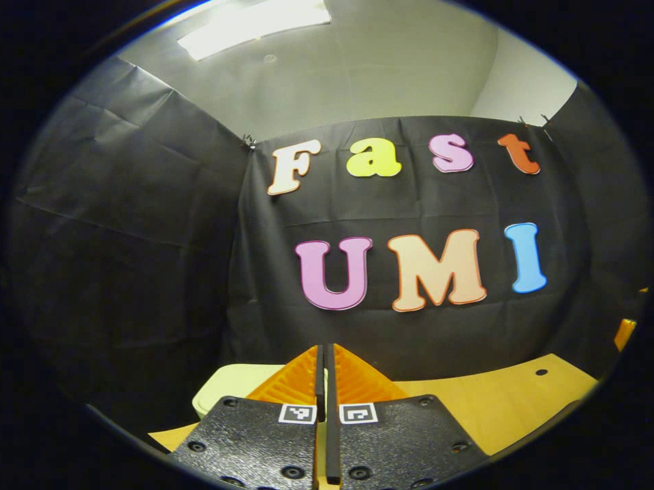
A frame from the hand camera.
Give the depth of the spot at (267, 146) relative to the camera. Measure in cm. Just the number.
104.2

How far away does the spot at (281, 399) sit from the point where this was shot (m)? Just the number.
0.072

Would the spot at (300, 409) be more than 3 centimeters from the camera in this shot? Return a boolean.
True

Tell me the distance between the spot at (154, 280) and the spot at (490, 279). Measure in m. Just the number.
1.079

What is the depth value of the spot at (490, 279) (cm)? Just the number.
56.0

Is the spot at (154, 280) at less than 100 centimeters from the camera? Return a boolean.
True

